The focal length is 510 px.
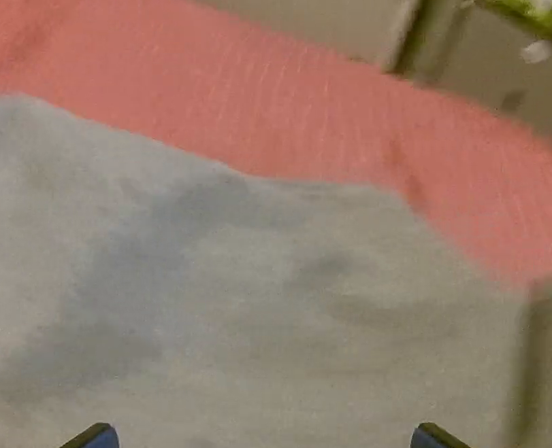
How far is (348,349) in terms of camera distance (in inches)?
7.76

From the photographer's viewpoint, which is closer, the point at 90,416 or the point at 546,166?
the point at 90,416

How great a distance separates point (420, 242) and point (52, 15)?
0.38 meters

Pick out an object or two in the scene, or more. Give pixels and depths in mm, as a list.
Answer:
- grey pants (139, 293): 190 mm

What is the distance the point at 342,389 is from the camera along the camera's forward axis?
18.5cm

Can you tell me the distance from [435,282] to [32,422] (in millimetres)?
176

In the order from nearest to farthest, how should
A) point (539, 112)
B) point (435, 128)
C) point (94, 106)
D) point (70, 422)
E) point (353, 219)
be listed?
point (70, 422) → point (353, 219) → point (94, 106) → point (435, 128) → point (539, 112)

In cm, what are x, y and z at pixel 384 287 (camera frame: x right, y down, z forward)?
(4.7, 2.7, 21.8)

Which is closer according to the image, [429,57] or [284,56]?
[284,56]

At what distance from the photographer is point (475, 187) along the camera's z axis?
0.36 m

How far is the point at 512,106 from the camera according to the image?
1.23 m

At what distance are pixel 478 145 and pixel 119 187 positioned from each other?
326mm

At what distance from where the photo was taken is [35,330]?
16.8 centimetres

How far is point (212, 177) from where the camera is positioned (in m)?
0.23

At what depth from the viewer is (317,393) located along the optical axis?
18.3cm

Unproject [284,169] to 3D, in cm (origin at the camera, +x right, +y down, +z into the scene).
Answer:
(0.6, -3.5, 32.6)

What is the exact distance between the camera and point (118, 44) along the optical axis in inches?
15.90

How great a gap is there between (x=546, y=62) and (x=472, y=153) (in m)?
0.98
